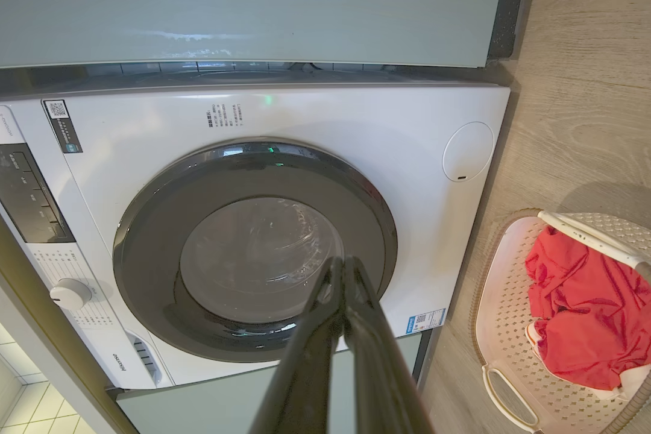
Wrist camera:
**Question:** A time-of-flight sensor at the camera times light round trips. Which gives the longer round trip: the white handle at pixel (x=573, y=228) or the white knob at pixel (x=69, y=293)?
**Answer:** The white knob

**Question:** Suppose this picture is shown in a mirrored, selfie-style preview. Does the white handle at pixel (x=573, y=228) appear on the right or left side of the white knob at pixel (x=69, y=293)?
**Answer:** Left

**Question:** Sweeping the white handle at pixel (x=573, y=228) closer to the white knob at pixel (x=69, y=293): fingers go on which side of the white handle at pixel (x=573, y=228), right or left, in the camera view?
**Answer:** Right

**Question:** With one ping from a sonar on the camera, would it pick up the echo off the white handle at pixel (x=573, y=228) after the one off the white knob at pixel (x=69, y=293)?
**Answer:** No

